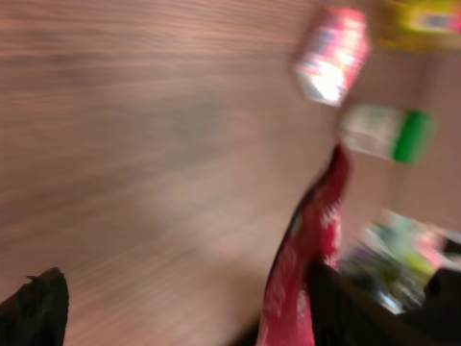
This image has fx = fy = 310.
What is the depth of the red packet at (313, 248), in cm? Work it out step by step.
Real span: about 1.7 cm
Edge pixels: (283, 240), (335, 255)
Span in the image = sqrt((335 - 283)^2 + (255 - 240)^2) = 54 px
Distance from the camera = focal length * real span / span in the image = 310 * 1.7 / 54 = 9.8 cm
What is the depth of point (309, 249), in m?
0.093
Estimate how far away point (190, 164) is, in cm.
23.2
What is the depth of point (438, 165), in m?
0.626
